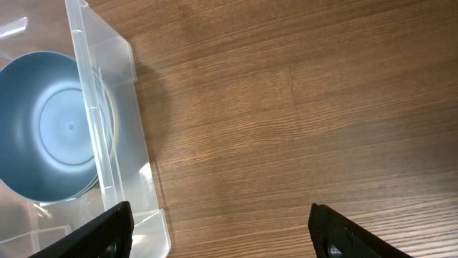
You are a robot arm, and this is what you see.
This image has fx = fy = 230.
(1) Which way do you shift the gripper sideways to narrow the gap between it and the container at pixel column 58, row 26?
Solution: left
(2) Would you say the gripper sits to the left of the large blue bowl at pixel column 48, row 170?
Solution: no
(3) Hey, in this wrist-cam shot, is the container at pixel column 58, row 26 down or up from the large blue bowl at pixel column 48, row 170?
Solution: up
